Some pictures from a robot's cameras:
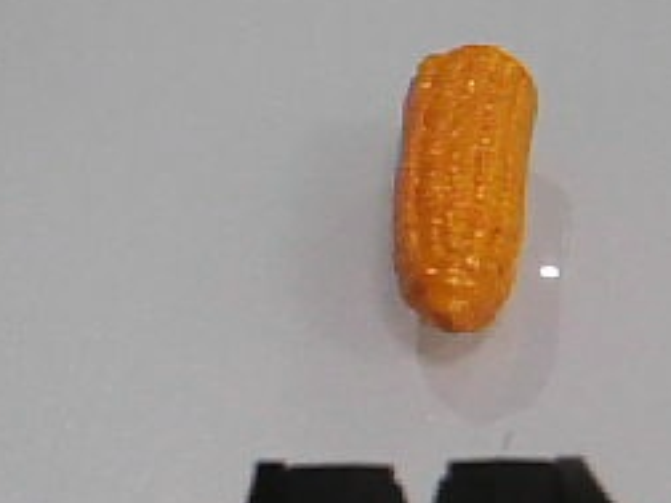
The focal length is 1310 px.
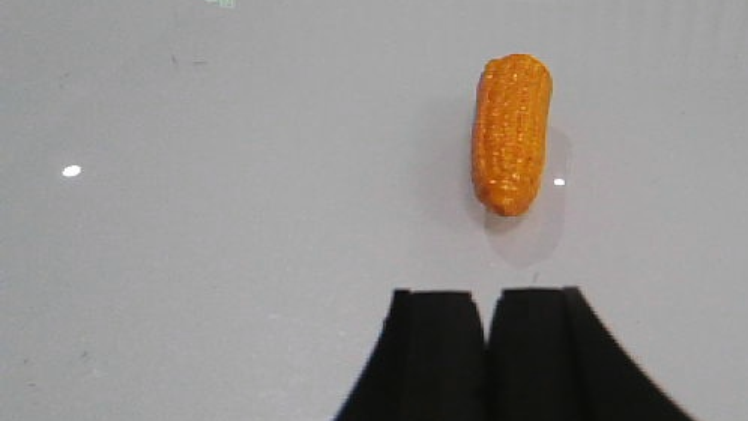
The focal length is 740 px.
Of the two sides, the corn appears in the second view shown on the right.
